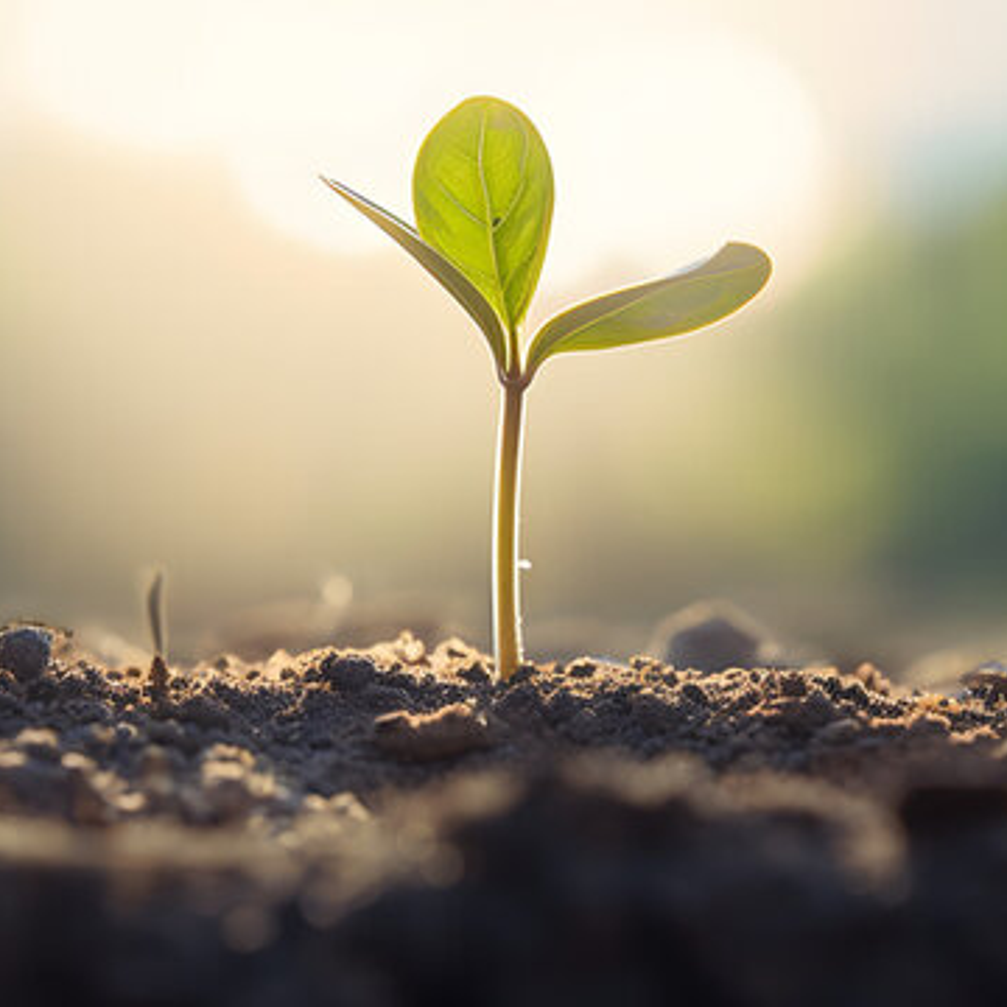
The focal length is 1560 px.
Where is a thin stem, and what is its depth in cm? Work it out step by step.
Position in the image: (507, 535)
Edges: (504, 678), (510, 381)
Apparent size = sqrt((510 - 504)^2 + (678 - 381)^2) = 297 px
Physical size: about 3.3 cm
Distance from the camera = focal length * physical size / apparent size = 1560 * 3.3 / 297 = 17.3 cm
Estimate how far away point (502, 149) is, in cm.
17.4
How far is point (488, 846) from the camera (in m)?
0.08
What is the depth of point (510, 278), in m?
0.18
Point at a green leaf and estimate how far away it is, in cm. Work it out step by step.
Position in the image: (488, 200)
Edges: (468, 102), (516, 342)
Apparent size = sqrt((516 - 468)^2 + (342 - 102)^2) = 245 px
Physical size: about 2.8 cm
Distance from the camera = focal length * physical size / apparent size = 1560 * 2.8 / 245 = 17.8 cm
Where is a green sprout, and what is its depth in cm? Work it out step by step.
Position in the image: (504, 267)
Edges: (482, 99), (516, 669)
Apparent size = sqrt((516 - 482)^2 + (669 - 99)^2) = 571 px
Physical size: about 6.4 cm
Distance from the camera = focal length * physical size / apparent size = 1560 * 6.4 / 571 = 17.5 cm
